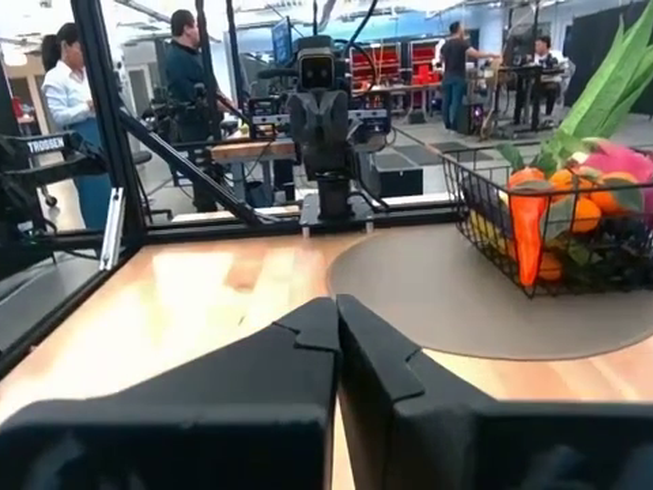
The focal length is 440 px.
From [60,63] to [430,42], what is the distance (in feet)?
14.321

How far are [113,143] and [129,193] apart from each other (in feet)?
0.289

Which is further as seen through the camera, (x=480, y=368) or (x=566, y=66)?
(x=566, y=66)

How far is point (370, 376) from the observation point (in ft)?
0.243

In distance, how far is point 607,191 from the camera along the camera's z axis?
449 mm

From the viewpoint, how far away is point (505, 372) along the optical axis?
0.377 meters

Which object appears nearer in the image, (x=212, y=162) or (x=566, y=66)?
(x=212, y=162)

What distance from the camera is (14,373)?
0.409m

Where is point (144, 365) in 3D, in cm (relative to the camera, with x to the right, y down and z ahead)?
(-17.5, 11.6, 41.0)

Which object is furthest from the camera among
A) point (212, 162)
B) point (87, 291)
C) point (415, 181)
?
point (415, 181)

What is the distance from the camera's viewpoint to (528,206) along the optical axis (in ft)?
1.617

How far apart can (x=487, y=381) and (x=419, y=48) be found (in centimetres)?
580.7

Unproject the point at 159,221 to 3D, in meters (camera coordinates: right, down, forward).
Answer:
(-0.323, -0.046, 0.828)

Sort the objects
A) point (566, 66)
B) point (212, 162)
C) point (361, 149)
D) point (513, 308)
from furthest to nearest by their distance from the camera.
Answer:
point (566, 66) > point (212, 162) > point (361, 149) > point (513, 308)

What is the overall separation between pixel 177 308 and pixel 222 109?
187.1 cm

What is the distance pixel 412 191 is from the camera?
98.99 inches

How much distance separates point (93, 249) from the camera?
2.559 feet

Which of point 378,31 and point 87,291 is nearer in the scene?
point 87,291

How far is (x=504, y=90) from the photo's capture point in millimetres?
5381

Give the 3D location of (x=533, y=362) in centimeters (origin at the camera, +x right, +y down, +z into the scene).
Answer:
(17.5, 10.0, 38.8)

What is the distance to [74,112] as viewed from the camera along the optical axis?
238.3cm

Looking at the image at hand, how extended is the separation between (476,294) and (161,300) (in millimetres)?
383

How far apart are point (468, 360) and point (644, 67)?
469 millimetres
